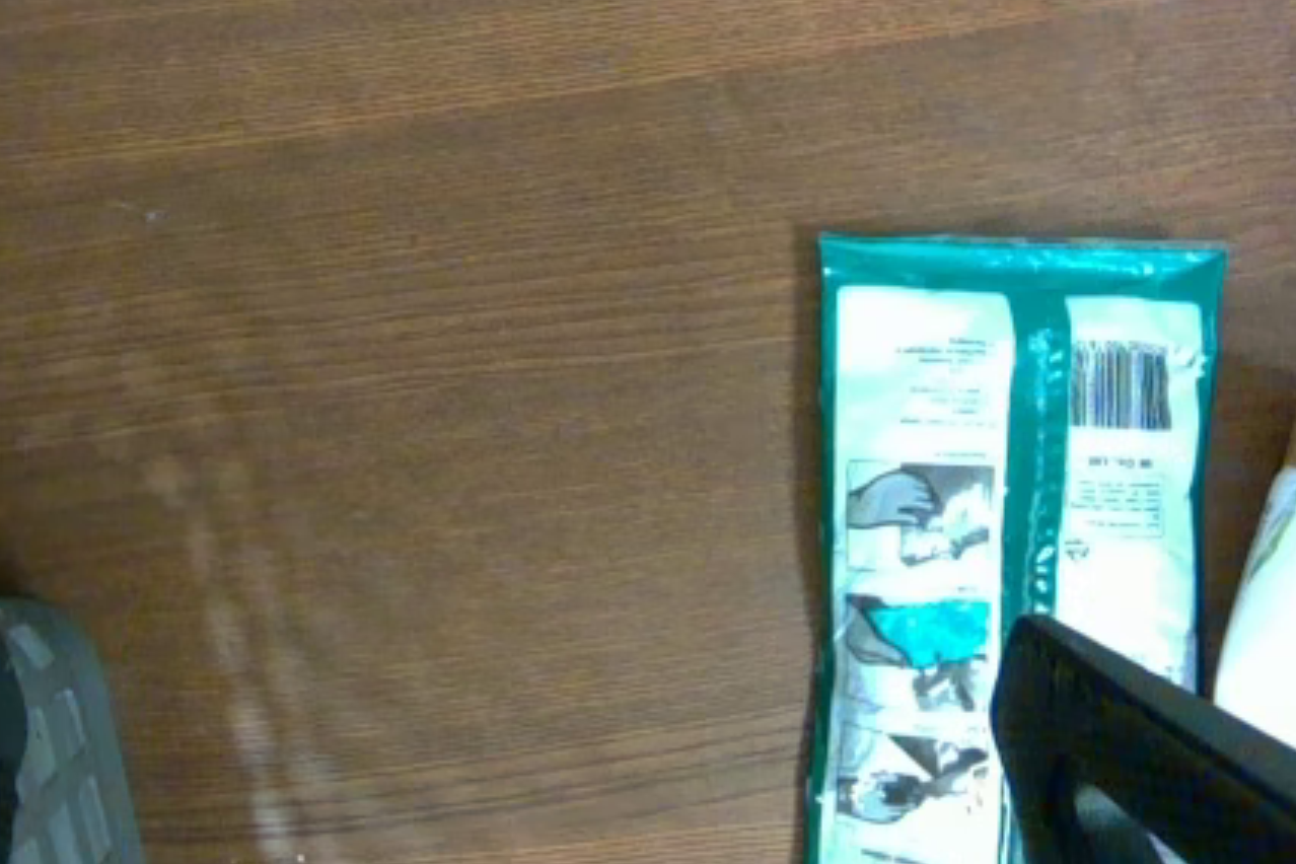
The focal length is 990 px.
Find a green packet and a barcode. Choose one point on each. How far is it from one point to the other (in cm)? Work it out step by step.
Green packet: at (1020, 354), depth ≈ 34.6 cm
Barcode: at (1114, 369), depth ≈ 34.4 cm
Gap across the image ≈ 3.3 cm
Depth gap = 34.6 - 34.4 = 0.2 cm
Straight-line distance = √(gap across the image² + depth gap²) = √(3.3² + 0.2²) = 3.3 cm
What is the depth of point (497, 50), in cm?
38.3
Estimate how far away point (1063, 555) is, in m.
0.345
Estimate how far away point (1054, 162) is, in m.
0.366
